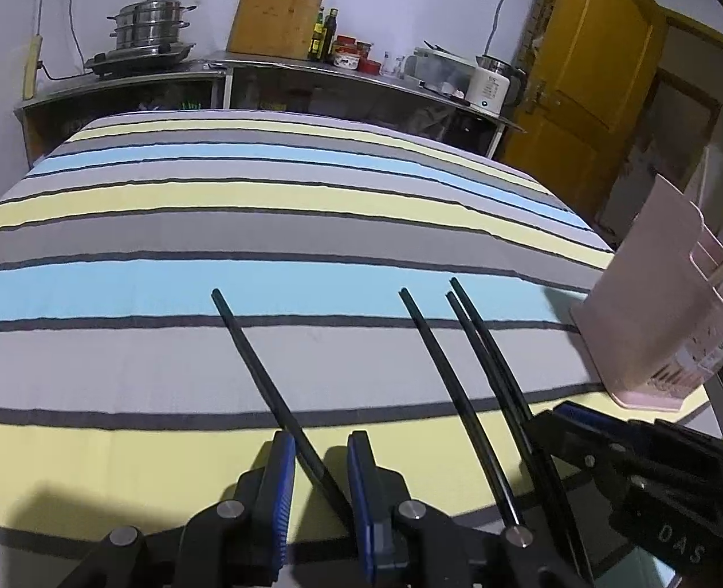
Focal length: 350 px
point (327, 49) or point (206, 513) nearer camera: Point (206, 513).
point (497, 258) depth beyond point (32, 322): 156 millimeters.
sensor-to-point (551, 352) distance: 208 millimeters.
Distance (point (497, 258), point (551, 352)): 96 millimeters.
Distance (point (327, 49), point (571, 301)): 1437 millimeters.
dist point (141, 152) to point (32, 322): 232 millimeters.
